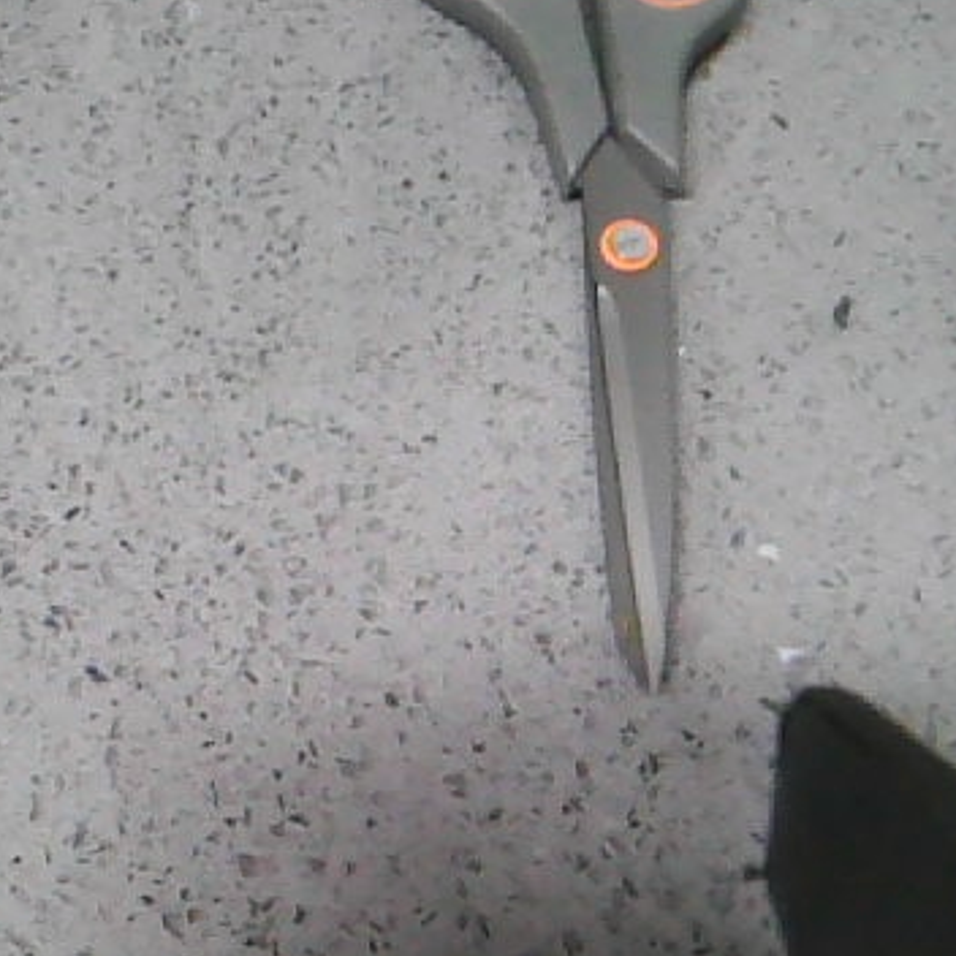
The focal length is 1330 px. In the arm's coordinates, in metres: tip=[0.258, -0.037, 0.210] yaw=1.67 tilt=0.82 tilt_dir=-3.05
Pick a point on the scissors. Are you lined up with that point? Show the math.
Scissors: pixel (620, 199)
Where the gripper would land if lowered vertically: (353, 907)
Gap right in the image ≈ 0.055 m
Gap up in the image ≈ 0.123 m
Image right, in the arm's axes = (cos(yaw), sin(yaw)) = (cos(1.67), sin(1.67)) = (-0.099, 0.995)
Image up, in the arm's axes = (-sin(yaw), cos(yaw)) = (-0.995, -0.099)
Move = gap right · image right + gap up · image up = 0.055 · (-0.099, 0.995) + 0.123 · (-0.995, -0.099) = (-0.128, 0.043) m
Goal = tip + move = (0.258, -0.037) + (-0.128, 0.043) = (0.130, 0.006) m
Distance to move = √((-0.128)² + 0.043²) = 0.135 m
Lined up (within 0.02 m)? 0.135 ≥ 0.02, so no
